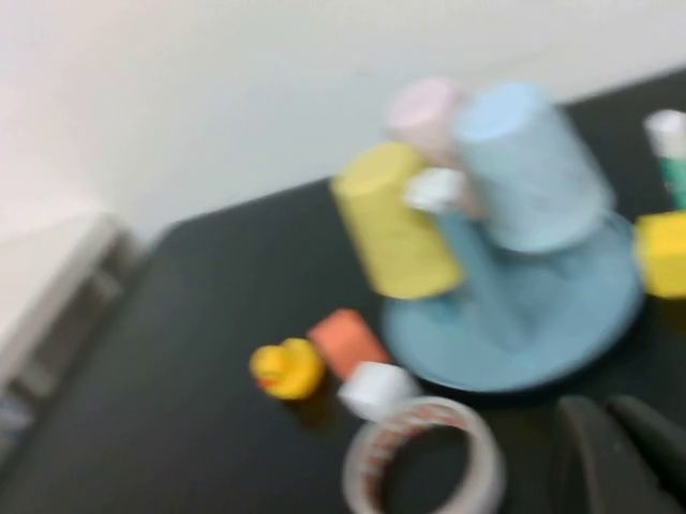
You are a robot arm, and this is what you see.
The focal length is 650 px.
Pick the nearer of the stand at 558,331 and pixel 549,32.
The stand at 558,331
Give me the range from the camera to pixel 672,172. In mm, please. No need to be exact.
374 millimeters
Give the 3D distance separating the stand at 558,331 and pixel 121,274. In mm, please. No need to be exact.
668 millimeters
